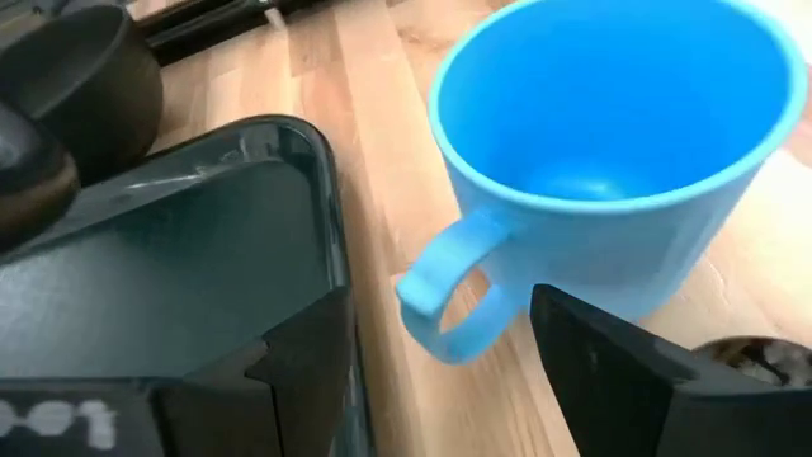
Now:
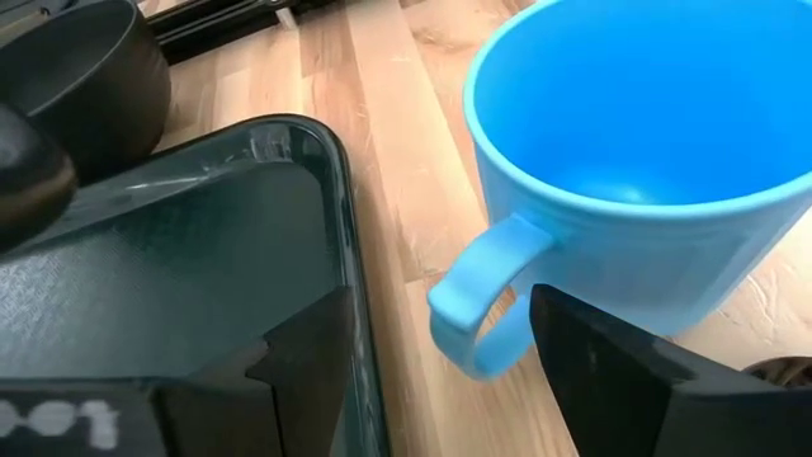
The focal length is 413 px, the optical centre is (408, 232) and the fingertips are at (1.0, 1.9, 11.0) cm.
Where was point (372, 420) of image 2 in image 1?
[357, 413]
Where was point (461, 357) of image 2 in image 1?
[431, 342]
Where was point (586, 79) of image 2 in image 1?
[551, 78]
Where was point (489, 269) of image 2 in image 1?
[451, 261]
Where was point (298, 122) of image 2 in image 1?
[287, 122]
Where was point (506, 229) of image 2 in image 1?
[468, 224]
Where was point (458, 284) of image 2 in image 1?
[421, 276]
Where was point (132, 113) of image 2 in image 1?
[127, 116]
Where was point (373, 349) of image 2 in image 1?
[358, 342]
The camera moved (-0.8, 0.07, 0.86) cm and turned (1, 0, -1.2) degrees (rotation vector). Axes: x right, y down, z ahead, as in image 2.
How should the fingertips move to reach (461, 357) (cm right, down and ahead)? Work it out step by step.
Same point in image 1: (431, 342)
Lens distortion: small
Corrected for the turn = (431, 342) rotated by (-1, 0, 1.2) degrees = (429, 350)
Parallax in x = 429 − 461 = -32 px
Pixels from centre = 429 − 408 = 21 px
Depth = (focal length × move right − pixels from centre × move ahead) ÷ parallax = (413 × (-0.8) − 21 × 0.86) ÷ (-32) = (-330.4 − 18.06) ÷ (-32) = -348.46 ÷ (-32) = 10.9 cm
Right of the camera = (x − centre x) × depth ÷ focal length = (461 − 408) × 10.9 ÷ 413 = 1.4 cm
Down from the camera = (y − centre y) × depth ÷ focal length = (357 − 232) × 10.9 ÷ 413 = 3.3 cm
Offset = (right, down, depth) − fingertips = (1.4, 3.3, 10.9) − (1.0, 1.9, 11.0) = (0.4, 1.4, -0.1) cm
Would the fingertips close on that exact spot? maybe
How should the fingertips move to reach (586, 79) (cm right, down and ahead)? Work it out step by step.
Same point in image 1: (551, 78)
Lens distortion: small
Corrected for the turn = (551, 78) rotated by (-1, 0, 1.2) degrees = (553, 89)
Parallax in x = 553 − 586 = -33 px
Pixels from centre = 553 − 408 = 145 px
Depth = (focal length × move right − pixels from centre × move ahead) ÷ parallax = (413 × (-0.8) − 145 × 0.86) ÷ (-33) = (-330.4 − 124.7) ÷ (-33) = -455.1 ÷ (-33) = 13.8 cm
Right of the camera = (x − centre x) × depth ÷ focal length = (586 − 408) × 13.8 ÷ 413 = 5.9 cm
Down from the camera = (y − centre y) × depth ÷ focal length = (79 − 232) × 13.8 ÷ 413 = -5.1 cm
Offset = (right, down, depth) − fingertips = (5.9, -5.1, 13.8) − (1.0, 1.9, 11.0) = (4.9, -7.0, 2.8) cm
Would the fingertips close on that exact spot? no
